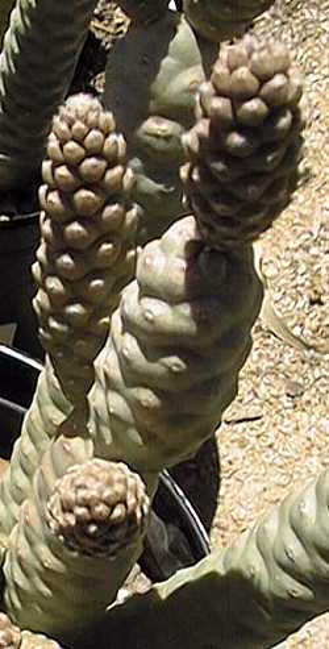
Please give distance of the brown cactus segment at (83, 237) from the tan cactus tip at (245, 144).
(A) 2.7 in
(B) 4.4 in
(C) 1.7 in
B
which is nearer, the brown cactus segment at (83, 237) or the tan cactus tip at (245, 144)
(A) the brown cactus segment
(B) the tan cactus tip
B
How wide does the brown cactus segment at (83, 237) measure?
(A) 0.7 in
(B) 0.5 in
(C) 1.2 in
C
The tan cactus tip at (245, 144) — how long is it?
(A) 1.1 in
(B) 2.2 in
B
What is the real-world size of the brown cactus segment at (83, 237) at its longest?
(A) 6.1 in
(B) 9.8 in
(C) 2.3 in
(D) 3.8 in
D
Give your best guess for how wide the tan cactus tip at (245, 144) is.
(A) 1.2 in
(B) 0.7 in
(C) 0.4 in
A
